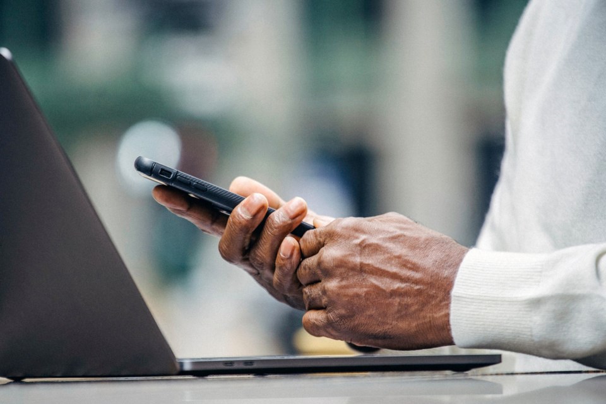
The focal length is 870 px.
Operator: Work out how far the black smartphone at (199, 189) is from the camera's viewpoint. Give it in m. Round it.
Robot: 0.58 metres
